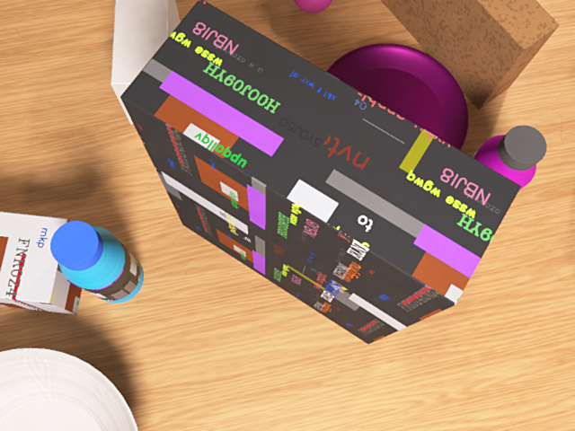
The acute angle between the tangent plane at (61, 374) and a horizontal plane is 56°.
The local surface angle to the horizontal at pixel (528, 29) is 0°.
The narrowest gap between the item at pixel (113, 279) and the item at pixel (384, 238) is 47 millimetres.
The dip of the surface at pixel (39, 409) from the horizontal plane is 0°.
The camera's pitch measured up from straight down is 16°.
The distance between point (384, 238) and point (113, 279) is 225 millimetres.
